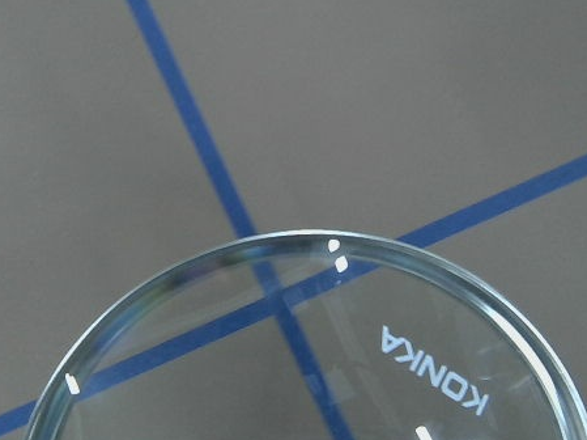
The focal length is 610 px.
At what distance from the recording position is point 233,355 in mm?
314

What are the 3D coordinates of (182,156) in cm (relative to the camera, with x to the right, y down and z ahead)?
(-5.7, -3.3, 31.2)

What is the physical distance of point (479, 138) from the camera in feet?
1.010

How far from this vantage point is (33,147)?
0.313 m

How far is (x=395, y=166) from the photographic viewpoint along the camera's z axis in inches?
12.18

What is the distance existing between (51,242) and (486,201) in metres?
0.225

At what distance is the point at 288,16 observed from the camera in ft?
1.010

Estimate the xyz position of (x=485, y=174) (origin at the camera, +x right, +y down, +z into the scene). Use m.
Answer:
(0.097, -0.023, 0.309)

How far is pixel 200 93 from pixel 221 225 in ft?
0.225

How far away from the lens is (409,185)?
0.310 m

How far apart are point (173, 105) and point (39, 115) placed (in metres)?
0.070

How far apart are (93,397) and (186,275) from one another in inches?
4.97

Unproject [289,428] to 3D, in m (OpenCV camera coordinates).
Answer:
(-0.002, 0.108, 0.315)

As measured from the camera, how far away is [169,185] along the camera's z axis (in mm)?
312

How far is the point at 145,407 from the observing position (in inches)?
12.46

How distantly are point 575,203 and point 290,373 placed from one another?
16.8cm

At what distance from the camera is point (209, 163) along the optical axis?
31.1cm

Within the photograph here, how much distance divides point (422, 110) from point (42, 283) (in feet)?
0.709
